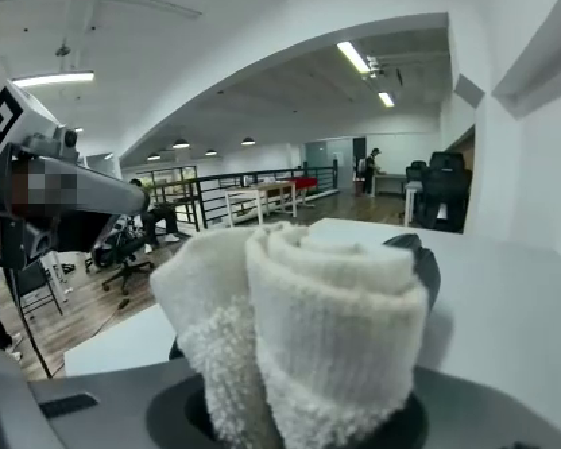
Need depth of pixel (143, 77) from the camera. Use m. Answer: 3.40
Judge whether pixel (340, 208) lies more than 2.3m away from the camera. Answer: Yes.
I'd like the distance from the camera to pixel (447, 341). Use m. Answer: 0.21
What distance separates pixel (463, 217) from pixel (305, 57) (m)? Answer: 4.06
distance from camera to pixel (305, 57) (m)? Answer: 3.52
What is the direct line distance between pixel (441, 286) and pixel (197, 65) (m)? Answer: 3.43
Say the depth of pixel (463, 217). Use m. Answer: 1.60
